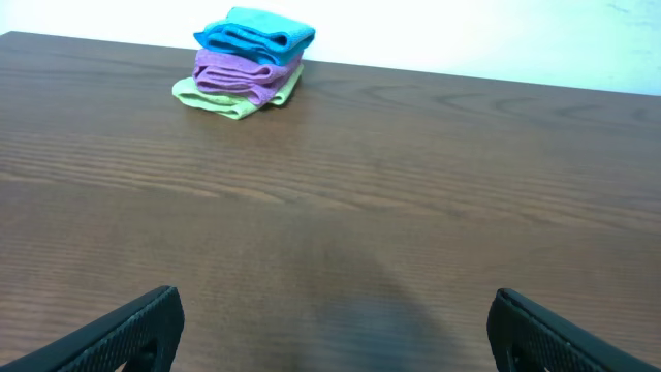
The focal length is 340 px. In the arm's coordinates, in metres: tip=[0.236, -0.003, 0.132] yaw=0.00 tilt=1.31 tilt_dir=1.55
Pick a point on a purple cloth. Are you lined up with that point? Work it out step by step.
Purple cloth: at (225, 73)
Going straight down, the gripper lands: below the image
Error right in the image ≈ -0.125 m
Error up in the image ≈ 0.349 m
Image right, in the arm's axes = (cos(yaw), sin(yaw)) = (cos(0.00), sin(0.00)) = (1.000, 0.000)
Image up, in the arm's axes = (-sin(yaw), cos(yaw)) = (0.000, 1.000)
Move = error right · image right + error up · image up = -0.125 · (1.000, 0.000) + 0.349 · (0.000, 1.000) = (-0.125, 0.349) m
Target = tip + move = (0.236, -0.003) + (-0.125, 0.349) = (0.111, 0.346) m
Distance to move = √((-0.125)² + 0.349²) = 0.371 m
Lined up (within 0.02 m)? 0.371 ≥ 0.02, so no
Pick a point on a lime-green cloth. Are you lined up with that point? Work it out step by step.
Lime-green cloth: at (228, 104)
Going straight down, the gripper lands: below the image
Error right in the image ≈ -0.121 m
Error up in the image ≈ 0.335 m
Image right, in the arm's axes = (cos(yaw), sin(yaw)) = (cos(0.00), sin(0.00)) = (1.000, 0.000)
Image up, in the arm's axes = (-sin(yaw), cos(yaw)) = (0.000, 1.000)
Move = error right · image right + error up · image up = -0.121 · (1.000, 0.000) + 0.335 · (0.000, 1.000) = (-0.121, 0.335) m
Target = tip + move = (0.236, -0.003) + (-0.121, 0.335) = (0.115, 0.332) m
Distance to move = √((-0.121)² + 0.335²) = 0.356 m
Lined up (within 0.02 m)? 0.356 ≥ 0.02, so no
